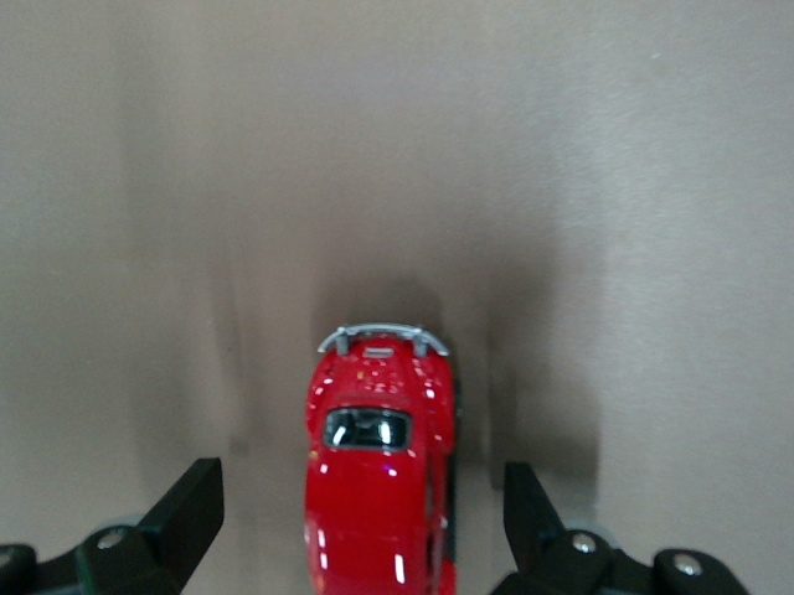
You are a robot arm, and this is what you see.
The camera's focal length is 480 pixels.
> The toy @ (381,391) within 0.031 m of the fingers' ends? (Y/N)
N
